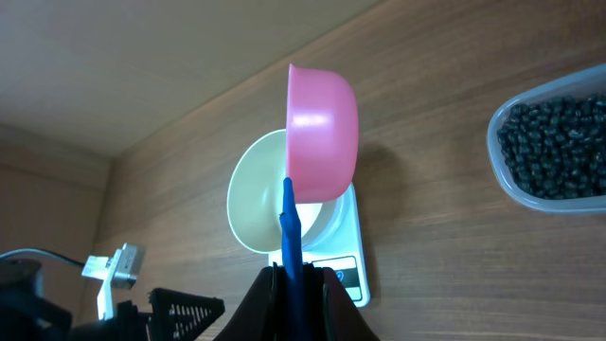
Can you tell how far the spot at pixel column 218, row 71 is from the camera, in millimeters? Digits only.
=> 665
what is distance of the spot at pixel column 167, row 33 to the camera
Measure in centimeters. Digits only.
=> 56.6
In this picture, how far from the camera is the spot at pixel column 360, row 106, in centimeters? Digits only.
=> 48.5
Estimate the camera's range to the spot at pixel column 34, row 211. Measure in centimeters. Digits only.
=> 80.7
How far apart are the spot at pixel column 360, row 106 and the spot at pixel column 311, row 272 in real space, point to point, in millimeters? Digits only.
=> 428
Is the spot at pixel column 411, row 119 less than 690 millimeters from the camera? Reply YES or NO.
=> YES
